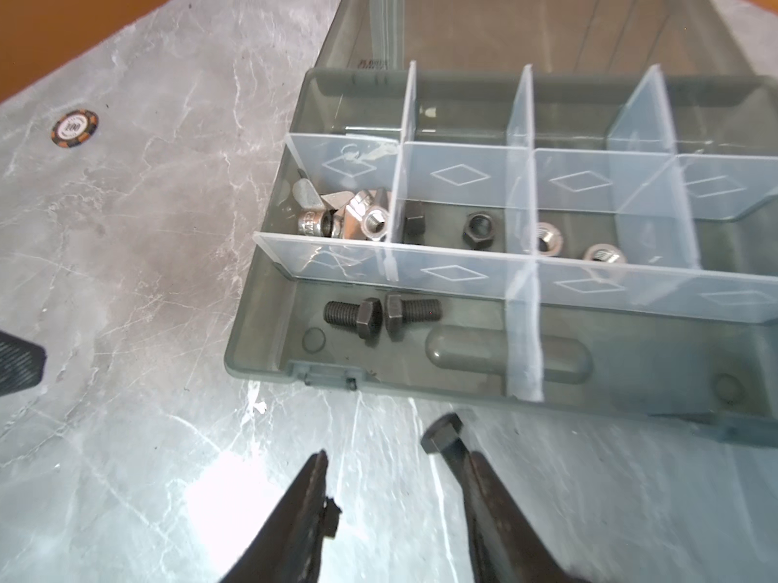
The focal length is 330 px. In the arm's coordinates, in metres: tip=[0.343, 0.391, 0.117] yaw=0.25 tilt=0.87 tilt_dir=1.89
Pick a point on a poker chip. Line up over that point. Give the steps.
Poker chip: pixel (77, 124)
Spot straight below the gripper: (407, 450)
Error right in the picture ≈ -0.293 m
Error up in the picture ≈ 0.252 m
Picture right, in the arm's axes = (cos(yaw), sin(yaw)) = (cos(0.25), sin(0.25)) = (0.969, 0.247)
Picture up, in the arm's axes = (-sin(yaw), cos(yaw)) = (-0.247, 0.969)
Move = error right * picture right + error up * picture up = -0.293 * (0.969, 0.247) + 0.252 * (-0.247, 0.969) = (-0.346, 0.172) m
Target = tip + move = (0.343, 0.391) + (-0.346, 0.172) = (-0.003, 0.563) m
Distance to move = sqrt((-0.346)^2 + 0.172^2) = 0.386 m
Lined up before moving (within 0.02 m)? 0.386 >= 0.02, so no
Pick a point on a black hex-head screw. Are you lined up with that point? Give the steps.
Black hex-head screw: pixel (401, 310)
Spot straight below the gripper: (407, 450)
Error right in the picture ≈ -0.001 m
Error up in the picture ≈ 0.069 m
Picture right, in the arm's axes = (cos(yaw), sin(yaw)) = (cos(0.25), sin(0.25)) = (0.969, 0.247)
Picture up, in the arm's axes = (-sin(yaw), cos(yaw)) = (-0.247, 0.969)
Move = error right * picture right + error up * picture up = -0.001 * (0.969, 0.247) + 0.069 * (-0.247, 0.969) = (-0.018, 0.067) m
Target = tip + move = (0.343, 0.391) + (-0.018, 0.067) = (0.325, 0.458) m
Distance to move = sqrt((-0.018)^2 + 0.067^2) = 0.069 m
Lined up (within 0.02 m)? 0.069 >= 0.02, so no
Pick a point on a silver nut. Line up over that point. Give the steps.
Silver nut: pixel (547, 233)
Spot straight below the gripper: (407, 450)
Error right in the picture ≈ 0.094 m
Error up in the picture ≈ 0.118 m
Picture right, in the arm's axes = (cos(yaw), sin(yaw)) = (cos(0.25), sin(0.25)) = (0.969, 0.247)
Picture up, in the arm's axes = (-sin(yaw), cos(yaw)) = (-0.247, 0.969)
Move = error right * picture right + error up * picture up = 0.094 * (0.969, 0.247) + 0.118 * (-0.247, 0.969) = (0.062, 0.138) m
Target = tip + move = (0.343, 0.391) + (0.062, 0.138) = (0.405, 0.529) m
Distance to move = sqrt(0.062^2 + 0.138^2) = 0.151 m
Lined up before moving (within 0.02 m)? 0.151 >= 0.02, so no
